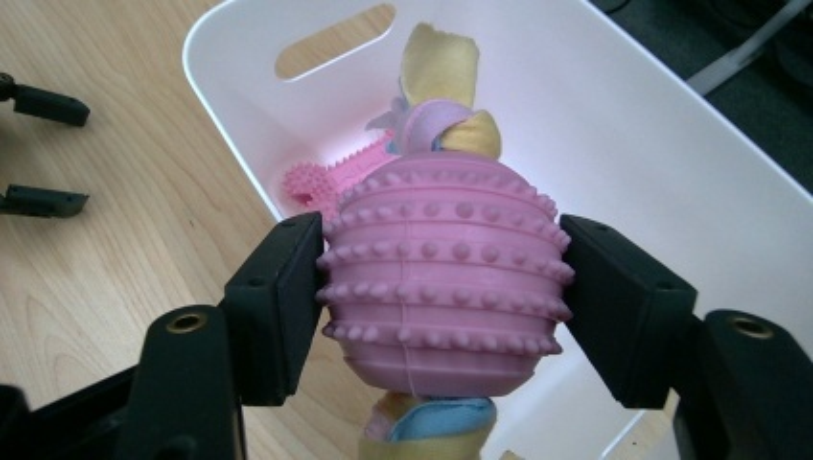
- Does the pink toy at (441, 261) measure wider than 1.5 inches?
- yep
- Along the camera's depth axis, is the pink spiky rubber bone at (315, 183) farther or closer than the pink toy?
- farther
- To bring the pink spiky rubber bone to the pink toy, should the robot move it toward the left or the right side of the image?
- right
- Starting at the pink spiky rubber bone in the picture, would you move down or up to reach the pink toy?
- down
